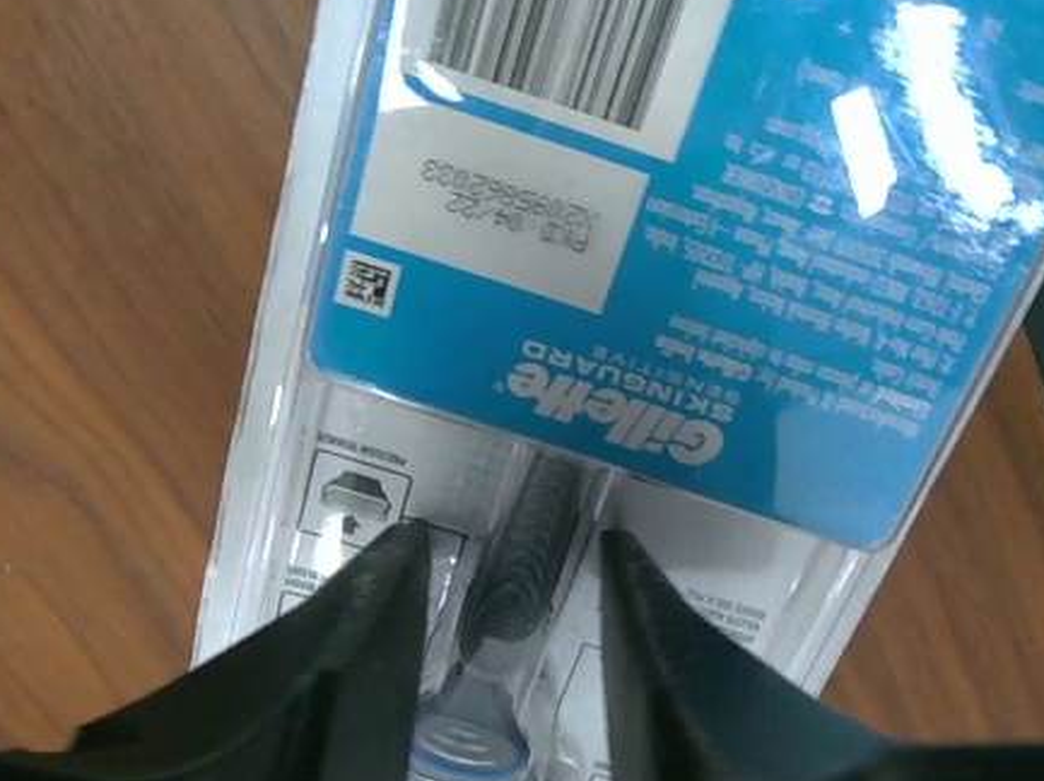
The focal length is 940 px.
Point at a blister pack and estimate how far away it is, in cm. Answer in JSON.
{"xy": [707, 119], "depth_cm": 10.6}
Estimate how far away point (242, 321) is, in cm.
14.2
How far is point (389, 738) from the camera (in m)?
0.101
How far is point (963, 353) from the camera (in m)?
0.115
